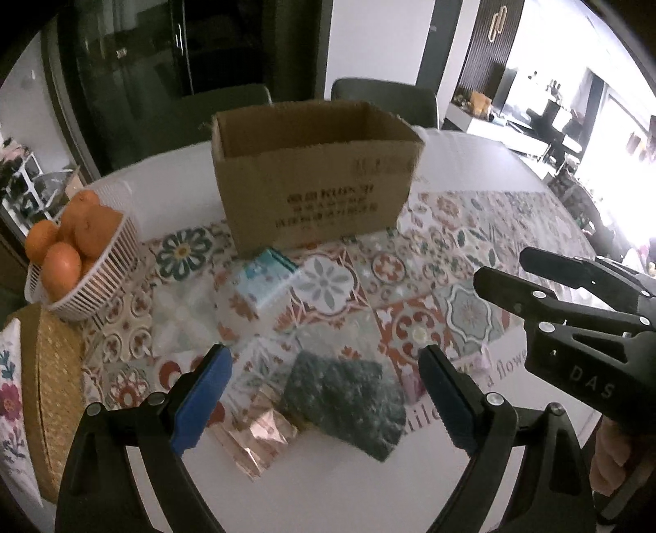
Is the rose-gold foil packet at (258, 434) in front of the teal tissue pack at (267, 279), as seen from the camera?
1: Yes
2: No
1
From where the camera sits, does the surface at (456, 144) lie nearer than the pink packet at (412, 386)?
1: No
2: Yes
1
Depth reading at the open cardboard box at (315, 176)?
1: 37cm
2: 24cm
3: 16cm
2
From the camera's point of view, how much farther is the surface at (491, 251) than the surface at (415, 150)?
1: 7cm
2: 13cm
2
What's the distance to the surface at (221, 128) from the camera position?
1: 28cm
2: 17cm
3: 10cm
4: 6cm
1
